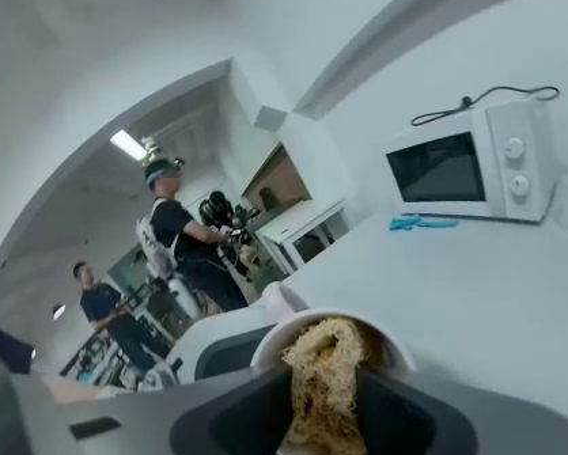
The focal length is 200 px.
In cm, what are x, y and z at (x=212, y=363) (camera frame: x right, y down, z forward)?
(-5.3, 9.1, 12.1)

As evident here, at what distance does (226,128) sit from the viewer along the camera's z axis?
367.0 centimetres

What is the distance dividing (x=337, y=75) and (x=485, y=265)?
1273 mm

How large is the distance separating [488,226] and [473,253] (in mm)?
108

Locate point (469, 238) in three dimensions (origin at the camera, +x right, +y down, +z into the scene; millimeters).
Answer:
(399, 9, 334)

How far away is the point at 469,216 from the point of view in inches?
15.51

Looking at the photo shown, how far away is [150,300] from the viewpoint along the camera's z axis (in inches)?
127.04

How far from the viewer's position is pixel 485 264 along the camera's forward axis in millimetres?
254

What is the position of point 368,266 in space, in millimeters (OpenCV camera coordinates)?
(213, 96, 476)

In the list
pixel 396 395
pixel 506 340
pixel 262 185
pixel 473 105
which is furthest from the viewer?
pixel 262 185

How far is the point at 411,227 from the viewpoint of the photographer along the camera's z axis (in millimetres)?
514

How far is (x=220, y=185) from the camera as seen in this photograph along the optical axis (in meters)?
5.582

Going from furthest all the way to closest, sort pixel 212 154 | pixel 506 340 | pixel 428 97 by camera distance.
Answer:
pixel 212 154 > pixel 428 97 > pixel 506 340

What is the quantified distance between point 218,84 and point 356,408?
12.127 feet

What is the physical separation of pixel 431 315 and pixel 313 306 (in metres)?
0.278

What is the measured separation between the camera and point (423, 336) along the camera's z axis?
22.8 cm

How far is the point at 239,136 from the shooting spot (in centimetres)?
329.2

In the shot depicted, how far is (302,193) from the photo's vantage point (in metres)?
2.684

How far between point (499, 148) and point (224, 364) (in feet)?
1.681

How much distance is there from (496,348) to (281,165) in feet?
9.108

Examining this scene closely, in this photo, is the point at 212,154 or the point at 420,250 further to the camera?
the point at 212,154

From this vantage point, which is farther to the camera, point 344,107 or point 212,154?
point 212,154
